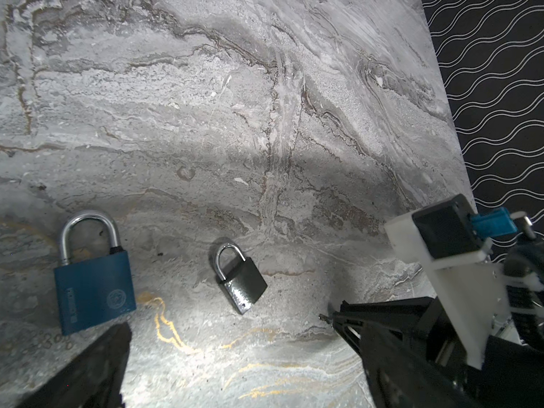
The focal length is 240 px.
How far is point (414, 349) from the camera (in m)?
0.16
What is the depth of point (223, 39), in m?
0.24
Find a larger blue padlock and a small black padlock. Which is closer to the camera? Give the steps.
Larger blue padlock: pixel (95, 295), depth ≈ 13.7 cm
Small black padlock: pixel (244, 283), depth ≈ 18.9 cm
Depths: 13.7 < 18.9
Answer: larger blue padlock
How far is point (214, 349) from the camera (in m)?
0.18
